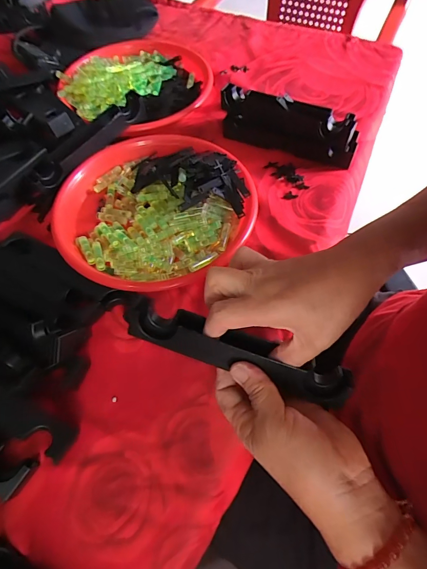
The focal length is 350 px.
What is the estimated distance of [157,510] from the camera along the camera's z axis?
0.304m

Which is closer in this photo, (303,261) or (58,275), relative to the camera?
(303,261)

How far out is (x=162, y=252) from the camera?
0.420 metres

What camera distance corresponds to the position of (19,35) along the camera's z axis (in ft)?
2.196

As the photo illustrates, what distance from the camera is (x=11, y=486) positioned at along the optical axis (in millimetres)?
300

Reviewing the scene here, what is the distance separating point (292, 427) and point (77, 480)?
0.208 metres

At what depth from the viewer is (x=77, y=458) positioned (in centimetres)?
32.9

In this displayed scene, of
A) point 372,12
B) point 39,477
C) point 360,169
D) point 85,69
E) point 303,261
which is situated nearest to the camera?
point 303,261

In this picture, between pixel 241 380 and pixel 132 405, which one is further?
pixel 132 405

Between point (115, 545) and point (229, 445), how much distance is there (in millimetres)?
123

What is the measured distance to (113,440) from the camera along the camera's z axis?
1.096 feet

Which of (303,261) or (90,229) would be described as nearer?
(303,261)

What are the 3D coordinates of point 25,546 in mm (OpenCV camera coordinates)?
(-159, 222, 298)

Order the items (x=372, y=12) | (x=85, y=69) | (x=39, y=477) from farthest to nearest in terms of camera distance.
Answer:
(x=372, y=12) > (x=85, y=69) > (x=39, y=477)

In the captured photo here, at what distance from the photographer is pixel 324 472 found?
9.09 inches

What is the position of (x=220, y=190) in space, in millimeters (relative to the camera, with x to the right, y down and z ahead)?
(9, -120, 445)

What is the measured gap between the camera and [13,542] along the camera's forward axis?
0.299 m

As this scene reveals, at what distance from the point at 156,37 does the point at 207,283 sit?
0.670 metres

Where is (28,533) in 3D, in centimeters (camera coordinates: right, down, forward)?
(-15.8, 21.4, 30.2)

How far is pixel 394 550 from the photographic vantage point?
0.214 metres

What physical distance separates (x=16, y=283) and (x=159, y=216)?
0.183 meters

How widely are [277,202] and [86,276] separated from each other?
0.264 m

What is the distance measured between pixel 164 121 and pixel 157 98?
68mm
